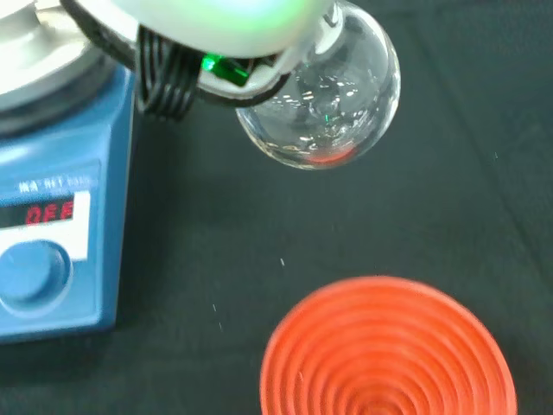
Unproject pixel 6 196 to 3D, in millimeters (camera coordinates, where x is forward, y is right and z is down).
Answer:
(307, -157, -7)

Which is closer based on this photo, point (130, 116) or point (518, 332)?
point (518, 332)

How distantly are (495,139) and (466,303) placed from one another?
14.7cm

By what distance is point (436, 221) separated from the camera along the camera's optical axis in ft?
1.076

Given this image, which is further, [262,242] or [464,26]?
[464,26]

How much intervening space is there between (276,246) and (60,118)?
16.4 centimetres

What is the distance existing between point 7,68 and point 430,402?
31.3cm

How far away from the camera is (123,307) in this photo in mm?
304

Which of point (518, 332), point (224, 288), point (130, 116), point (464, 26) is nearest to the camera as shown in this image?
point (518, 332)

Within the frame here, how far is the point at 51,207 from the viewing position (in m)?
0.298

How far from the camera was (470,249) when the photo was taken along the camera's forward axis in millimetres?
310

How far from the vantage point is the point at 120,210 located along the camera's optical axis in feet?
1.025

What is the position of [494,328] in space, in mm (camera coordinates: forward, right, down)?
(273, 110, 62)

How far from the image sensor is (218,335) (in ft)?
0.935

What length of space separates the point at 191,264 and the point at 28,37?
0.597ft

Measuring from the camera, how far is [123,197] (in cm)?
32.2

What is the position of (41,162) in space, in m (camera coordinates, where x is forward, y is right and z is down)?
(0.319, -0.142, -0.028)

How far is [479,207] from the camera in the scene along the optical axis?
0.333 meters

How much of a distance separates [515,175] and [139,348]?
258mm

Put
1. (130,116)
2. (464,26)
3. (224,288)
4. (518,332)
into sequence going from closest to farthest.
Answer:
(518,332) → (224,288) → (130,116) → (464,26)

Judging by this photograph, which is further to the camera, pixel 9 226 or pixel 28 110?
pixel 28 110

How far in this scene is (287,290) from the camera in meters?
0.301

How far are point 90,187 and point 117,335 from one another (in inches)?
3.35
